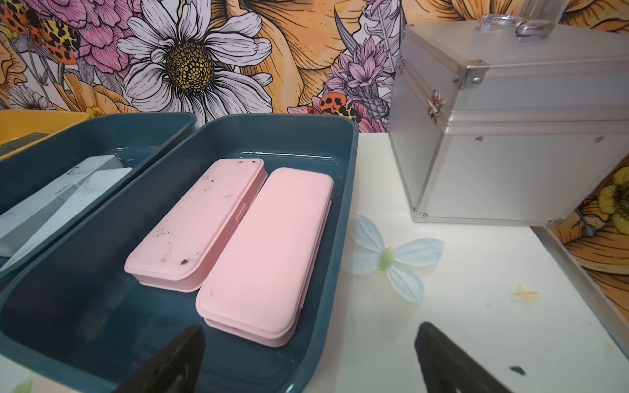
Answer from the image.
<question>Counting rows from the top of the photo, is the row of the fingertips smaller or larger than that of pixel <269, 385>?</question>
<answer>Smaller</answer>
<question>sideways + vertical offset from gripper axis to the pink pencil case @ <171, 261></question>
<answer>Left: 0.137 metres and down: 0.056 metres</answer>
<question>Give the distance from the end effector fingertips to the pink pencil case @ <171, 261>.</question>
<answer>About 0.183 metres</answer>
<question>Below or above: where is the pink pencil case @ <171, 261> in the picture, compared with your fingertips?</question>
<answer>Above</answer>
